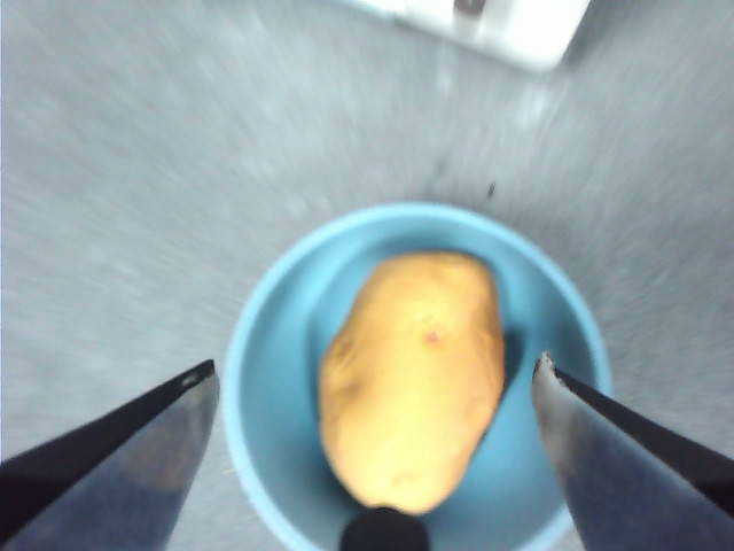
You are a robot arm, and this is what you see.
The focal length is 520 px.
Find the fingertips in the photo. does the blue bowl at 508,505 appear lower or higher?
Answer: The blue bowl at 508,505 is lower in the photo.
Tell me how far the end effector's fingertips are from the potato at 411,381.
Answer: The fingertips are 3.5 centimetres from the potato at 411,381.
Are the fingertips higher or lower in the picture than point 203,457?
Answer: The fingertips are higher in the picture.
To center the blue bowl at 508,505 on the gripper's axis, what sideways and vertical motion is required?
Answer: Roughly 4.6 centimetres to the right and 6.8 centimetres down.
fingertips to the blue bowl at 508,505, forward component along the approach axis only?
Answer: Around 2.4 centimetres forward.
